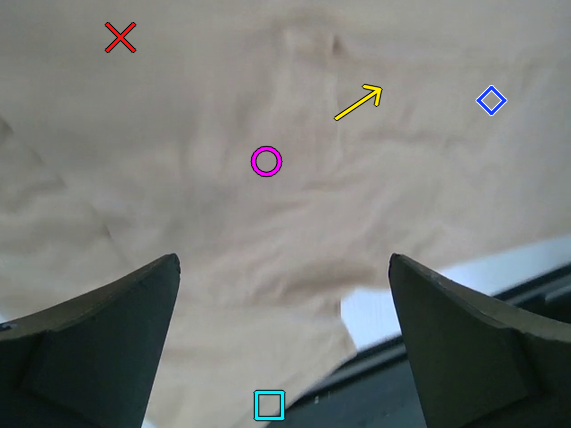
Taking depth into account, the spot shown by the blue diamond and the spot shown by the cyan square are 0.353 m apart.
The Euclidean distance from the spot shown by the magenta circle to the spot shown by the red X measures 0.118 m.
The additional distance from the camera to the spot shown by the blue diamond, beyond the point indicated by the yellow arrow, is 0.044 m.
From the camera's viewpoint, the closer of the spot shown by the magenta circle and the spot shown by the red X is the spot shown by the red X.
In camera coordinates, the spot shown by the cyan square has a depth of 0.334 m.
